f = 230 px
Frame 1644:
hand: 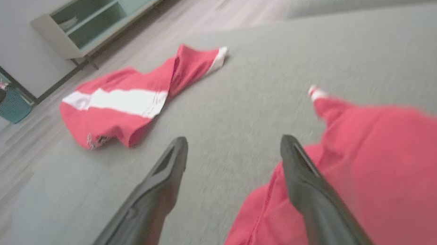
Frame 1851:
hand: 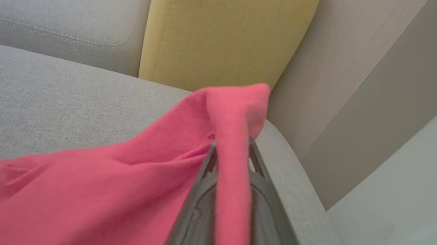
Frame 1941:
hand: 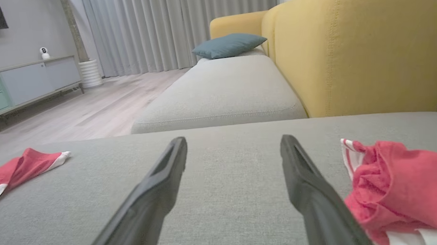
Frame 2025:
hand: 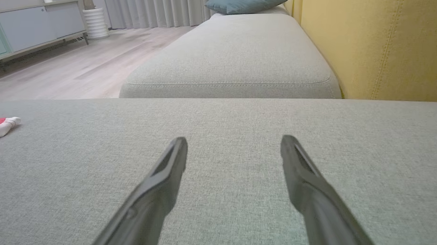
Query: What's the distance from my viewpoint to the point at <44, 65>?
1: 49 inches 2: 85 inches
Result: 2
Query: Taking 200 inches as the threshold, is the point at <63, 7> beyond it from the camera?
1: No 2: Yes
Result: 1
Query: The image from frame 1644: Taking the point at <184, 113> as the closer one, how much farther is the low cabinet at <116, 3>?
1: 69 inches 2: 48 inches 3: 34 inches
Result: 1
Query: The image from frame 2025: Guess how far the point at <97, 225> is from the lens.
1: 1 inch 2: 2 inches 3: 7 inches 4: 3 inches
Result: 3
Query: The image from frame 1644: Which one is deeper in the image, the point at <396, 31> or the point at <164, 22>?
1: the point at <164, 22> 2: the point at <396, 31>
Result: 1
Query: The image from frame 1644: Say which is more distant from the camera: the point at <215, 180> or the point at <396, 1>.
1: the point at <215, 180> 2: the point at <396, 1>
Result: 2
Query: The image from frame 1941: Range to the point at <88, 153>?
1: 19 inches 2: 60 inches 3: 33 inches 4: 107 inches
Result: 1
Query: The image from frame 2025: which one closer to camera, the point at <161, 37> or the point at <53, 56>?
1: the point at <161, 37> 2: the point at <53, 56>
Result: 2
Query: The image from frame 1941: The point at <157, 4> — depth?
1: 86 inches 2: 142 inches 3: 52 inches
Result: 2
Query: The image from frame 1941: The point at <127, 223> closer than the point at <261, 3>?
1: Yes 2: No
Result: 1
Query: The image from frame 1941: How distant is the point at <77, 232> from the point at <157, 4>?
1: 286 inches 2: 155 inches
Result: 2
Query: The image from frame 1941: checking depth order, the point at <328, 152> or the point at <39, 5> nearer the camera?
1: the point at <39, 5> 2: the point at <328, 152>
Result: 2
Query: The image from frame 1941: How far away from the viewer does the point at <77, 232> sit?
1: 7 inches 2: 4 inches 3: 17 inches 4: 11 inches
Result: 4
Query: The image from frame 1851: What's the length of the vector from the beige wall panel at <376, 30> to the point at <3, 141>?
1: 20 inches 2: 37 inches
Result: 1
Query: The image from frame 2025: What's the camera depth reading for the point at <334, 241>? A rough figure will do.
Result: 2 inches
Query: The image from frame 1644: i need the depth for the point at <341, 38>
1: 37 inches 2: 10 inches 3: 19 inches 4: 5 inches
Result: 2
